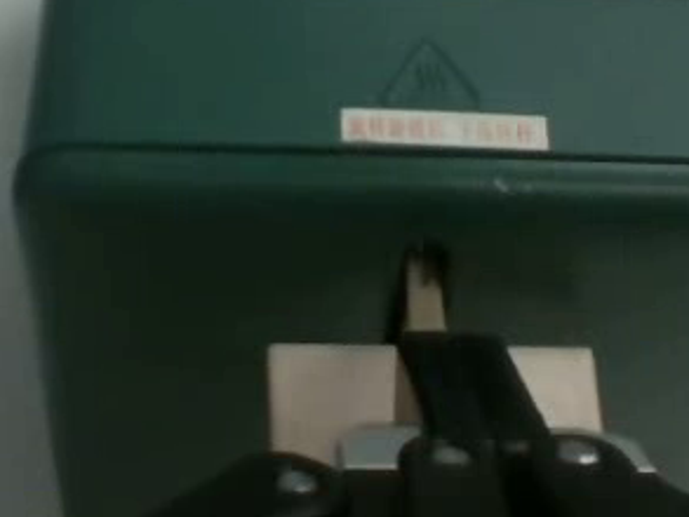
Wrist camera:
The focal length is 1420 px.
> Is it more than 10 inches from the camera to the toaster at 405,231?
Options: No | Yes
No
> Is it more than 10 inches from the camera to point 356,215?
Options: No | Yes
No
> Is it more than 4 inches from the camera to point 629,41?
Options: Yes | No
Yes
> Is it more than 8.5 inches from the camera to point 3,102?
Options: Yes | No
Yes
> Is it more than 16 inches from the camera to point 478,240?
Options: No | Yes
No
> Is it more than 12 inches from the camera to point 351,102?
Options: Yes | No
No
